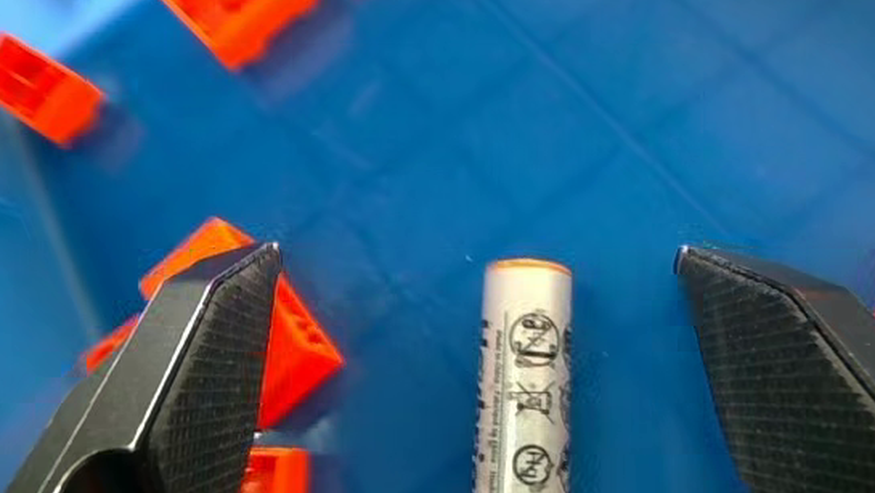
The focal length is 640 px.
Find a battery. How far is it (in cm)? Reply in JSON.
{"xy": [520, 439], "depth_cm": 9.1}
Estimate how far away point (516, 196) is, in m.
0.119
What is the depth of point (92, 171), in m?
0.145
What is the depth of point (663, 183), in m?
0.112
